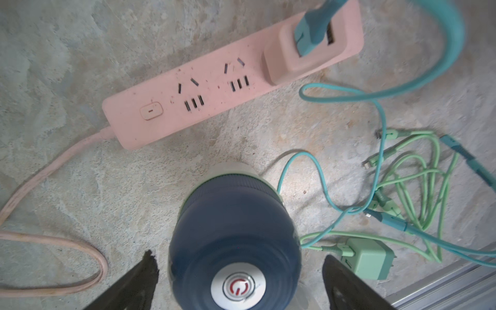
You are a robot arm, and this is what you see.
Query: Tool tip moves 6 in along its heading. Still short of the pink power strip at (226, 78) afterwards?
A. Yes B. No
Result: B. No
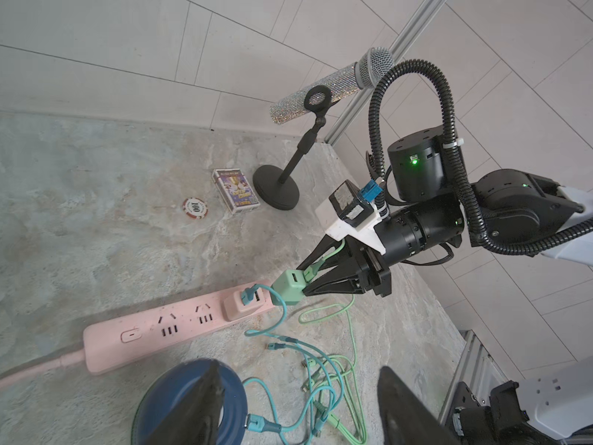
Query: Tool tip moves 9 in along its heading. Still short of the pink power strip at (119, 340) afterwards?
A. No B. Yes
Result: A. No
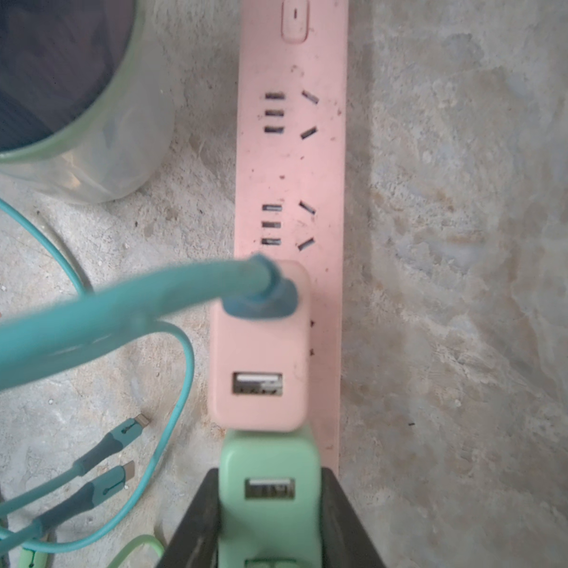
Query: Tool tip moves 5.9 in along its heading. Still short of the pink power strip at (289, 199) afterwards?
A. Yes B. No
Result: B. No
